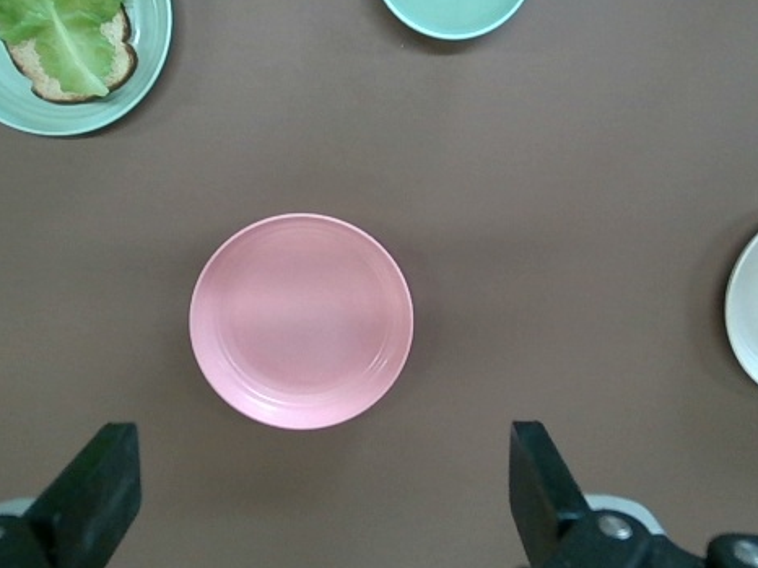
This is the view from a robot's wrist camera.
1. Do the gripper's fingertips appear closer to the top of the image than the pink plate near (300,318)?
No.
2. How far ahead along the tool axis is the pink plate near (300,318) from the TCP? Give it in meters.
0.414 meters.
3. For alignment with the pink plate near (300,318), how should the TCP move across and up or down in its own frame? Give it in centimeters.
Left: 5.2 centimeters, down: 8.6 centimeters.
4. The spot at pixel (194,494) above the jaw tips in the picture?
No.
